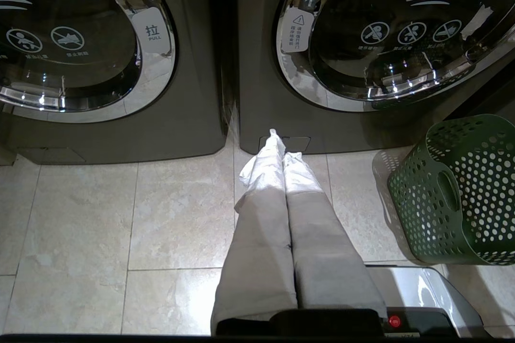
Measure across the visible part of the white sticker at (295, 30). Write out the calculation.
Actual span: about 5.4 cm
Edges: (282, 28), (309, 34)
Span in the image = sqrt((309 - 282)^2 + (34 - 28)^2) = 28 px
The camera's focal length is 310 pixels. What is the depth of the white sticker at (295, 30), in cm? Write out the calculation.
Distance from the camera = focal length * actual span / span in the image = 310 * 5.4 / 28 = 59.8 cm
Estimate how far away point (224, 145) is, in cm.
114.1
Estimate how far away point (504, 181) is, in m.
0.893
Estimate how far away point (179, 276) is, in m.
0.984
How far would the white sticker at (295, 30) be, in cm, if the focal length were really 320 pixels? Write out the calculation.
Distance from the camera = focal length * actual span / span in the image = 320 * 5.4 / 28 = 61.7 cm
